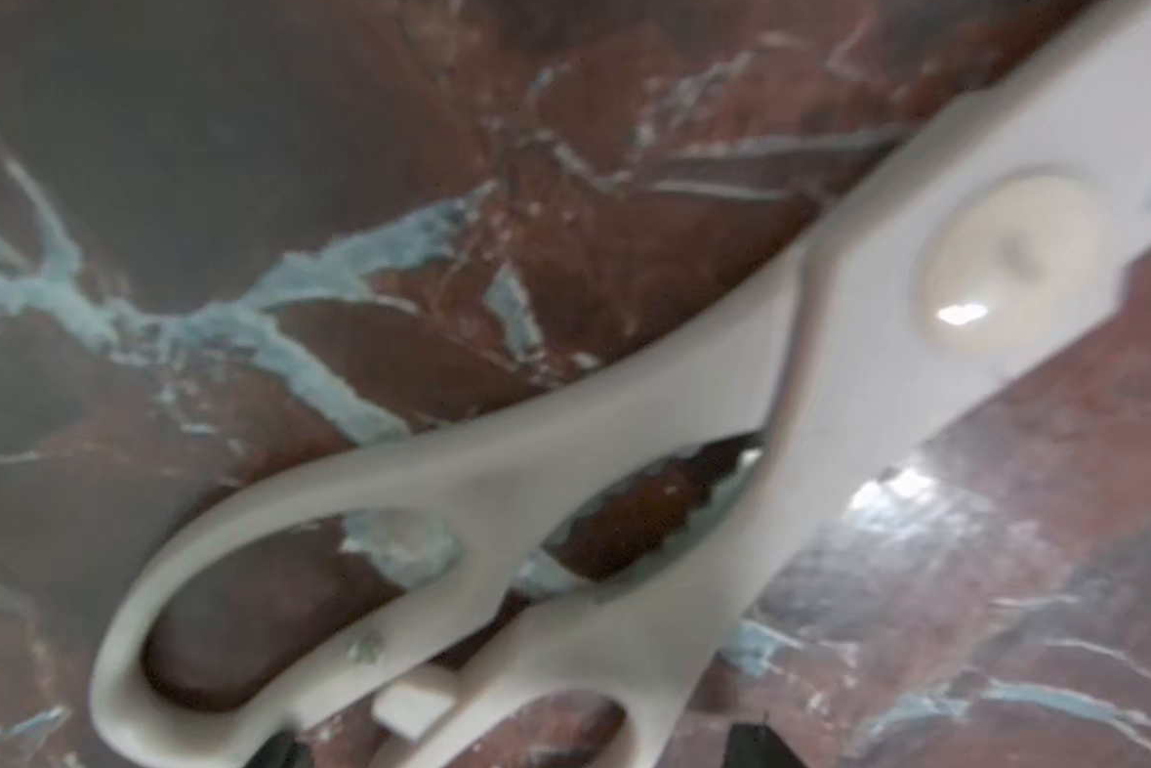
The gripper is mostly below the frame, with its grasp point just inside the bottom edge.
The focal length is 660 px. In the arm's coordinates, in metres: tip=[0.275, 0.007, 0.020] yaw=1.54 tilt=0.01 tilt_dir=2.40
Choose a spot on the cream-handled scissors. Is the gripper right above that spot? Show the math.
Cream-handled scissors: pixel (965, 266)
Where the gripper would land: (518, 709)
Offset right in the picture ~ 0.042 m
Offset up in the picture ~ 0.069 m
Picture right, in the arm's axes = (cos(yaw), sin(yaw)) = (cos(1.54), sin(1.54)) = (0.031, 1.000)
Picture up, in the arm's axes = (-sin(yaw), cos(yaw)) = (-1.000, 0.031)
Move = offset right * picture right + offset up * picture up = 0.042 * (0.031, 1.000) + 0.069 * (-1.000, 0.031) = (-0.068, 0.044) m
New position = tip + move = (0.275, 0.007) + (-0.068, 0.044) = (0.207, 0.051) m
Distance to move = sqrt((-0.068)**2 + 0.044**2) = 0.081 m
Lined up (within 0.02 m)? 0.081 >= 0.02, so no
